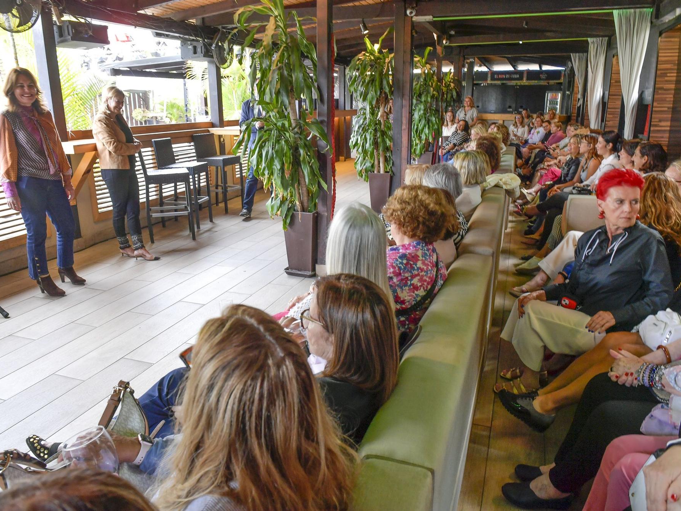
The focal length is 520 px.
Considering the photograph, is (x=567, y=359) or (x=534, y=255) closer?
(x=567, y=359)

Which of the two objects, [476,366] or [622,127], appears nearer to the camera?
[476,366]

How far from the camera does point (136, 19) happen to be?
5.76 m

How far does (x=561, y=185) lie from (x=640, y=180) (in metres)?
3.54

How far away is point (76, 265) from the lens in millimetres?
4631

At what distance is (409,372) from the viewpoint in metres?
1.35

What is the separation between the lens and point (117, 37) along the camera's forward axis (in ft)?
41.4

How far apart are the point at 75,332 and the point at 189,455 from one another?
2798 mm

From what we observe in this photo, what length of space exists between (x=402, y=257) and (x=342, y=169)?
30.3 ft

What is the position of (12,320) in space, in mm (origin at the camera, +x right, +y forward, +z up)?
(-2178, 3434, -433)

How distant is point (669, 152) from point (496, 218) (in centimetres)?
443

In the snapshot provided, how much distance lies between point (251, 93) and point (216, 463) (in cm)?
369

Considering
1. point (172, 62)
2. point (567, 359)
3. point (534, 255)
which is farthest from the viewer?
point (172, 62)

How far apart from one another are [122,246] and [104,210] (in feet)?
2.78

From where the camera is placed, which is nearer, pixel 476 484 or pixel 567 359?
pixel 476 484

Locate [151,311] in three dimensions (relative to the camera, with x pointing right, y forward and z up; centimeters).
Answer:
(-131, 359, -39)

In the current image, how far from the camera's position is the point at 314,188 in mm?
4171

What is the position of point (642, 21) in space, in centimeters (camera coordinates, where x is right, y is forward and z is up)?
(378, 651, 292)

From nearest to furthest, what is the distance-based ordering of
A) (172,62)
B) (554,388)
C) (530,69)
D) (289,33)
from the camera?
1. (554,388)
2. (289,33)
3. (172,62)
4. (530,69)

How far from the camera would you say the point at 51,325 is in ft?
11.0

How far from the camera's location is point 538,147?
29.9 ft

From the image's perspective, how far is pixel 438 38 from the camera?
29.8 ft

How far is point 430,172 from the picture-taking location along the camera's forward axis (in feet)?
11.8
